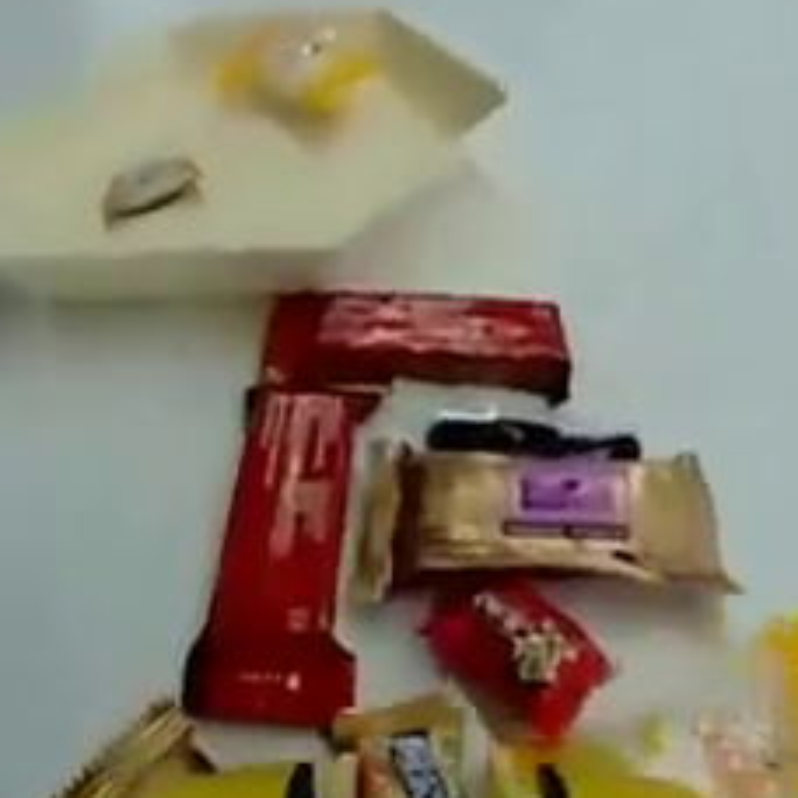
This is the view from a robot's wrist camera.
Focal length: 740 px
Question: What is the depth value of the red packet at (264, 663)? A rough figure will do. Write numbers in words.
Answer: Fourteen centimetres.

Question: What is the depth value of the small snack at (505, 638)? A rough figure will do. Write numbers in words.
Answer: Fourteen centimetres.

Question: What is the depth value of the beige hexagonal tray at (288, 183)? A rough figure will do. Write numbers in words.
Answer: Twenty-six centimetres.

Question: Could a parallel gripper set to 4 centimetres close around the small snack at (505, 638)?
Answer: Yes.

